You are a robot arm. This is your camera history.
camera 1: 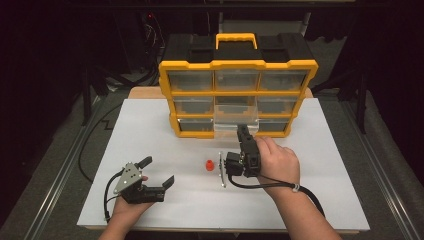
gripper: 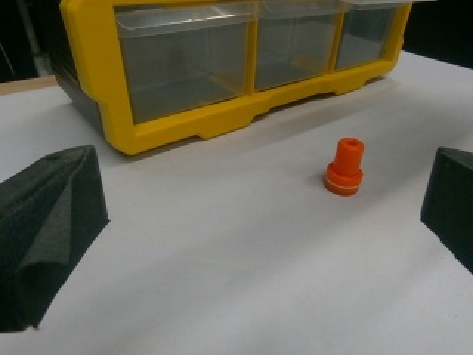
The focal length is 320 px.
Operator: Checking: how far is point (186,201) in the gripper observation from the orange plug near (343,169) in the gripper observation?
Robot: 11.2 cm
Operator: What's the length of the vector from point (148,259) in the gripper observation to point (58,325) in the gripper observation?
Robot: 5.0 cm
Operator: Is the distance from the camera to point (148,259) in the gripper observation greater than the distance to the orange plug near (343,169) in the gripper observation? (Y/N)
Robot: N
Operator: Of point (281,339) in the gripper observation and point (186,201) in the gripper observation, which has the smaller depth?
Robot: point (281,339) in the gripper observation
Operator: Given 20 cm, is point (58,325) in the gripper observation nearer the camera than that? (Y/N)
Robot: Y
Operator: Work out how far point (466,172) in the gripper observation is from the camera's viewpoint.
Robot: 7.6 cm
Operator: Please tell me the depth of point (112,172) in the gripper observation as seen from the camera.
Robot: 24.5 cm
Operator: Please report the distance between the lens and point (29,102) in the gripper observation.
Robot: 33.8 cm
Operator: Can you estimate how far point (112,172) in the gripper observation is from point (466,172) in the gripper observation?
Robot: 22.5 cm
